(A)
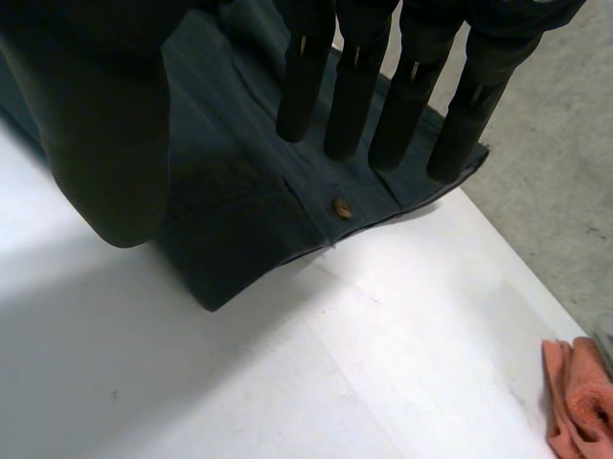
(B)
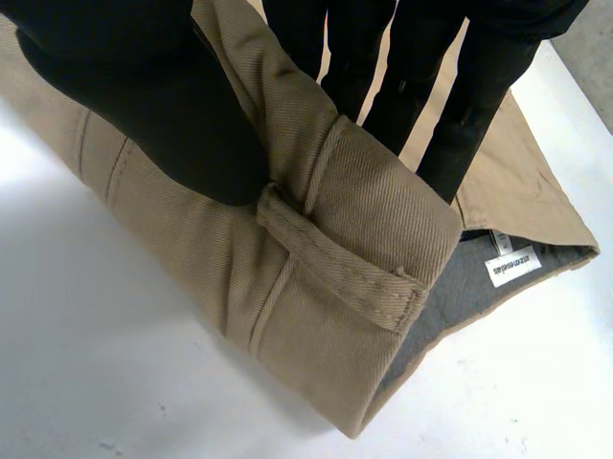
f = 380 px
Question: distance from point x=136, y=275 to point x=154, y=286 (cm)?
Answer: Around 0.7 centimeters.

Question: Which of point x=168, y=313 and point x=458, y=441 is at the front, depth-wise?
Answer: Point x=168, y=313.

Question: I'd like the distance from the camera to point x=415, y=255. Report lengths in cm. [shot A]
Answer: Around 34.4 centimeters.

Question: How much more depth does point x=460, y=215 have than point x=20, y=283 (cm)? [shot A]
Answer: Around 40.7 centimeters.

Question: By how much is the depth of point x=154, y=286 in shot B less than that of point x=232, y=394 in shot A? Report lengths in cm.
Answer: 2.3 centimeters.

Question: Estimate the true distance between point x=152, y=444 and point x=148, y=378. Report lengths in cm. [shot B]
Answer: Around 1.8 centimeters.

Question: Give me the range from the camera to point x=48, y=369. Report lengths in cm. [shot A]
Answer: Around 11.5 centimeters.

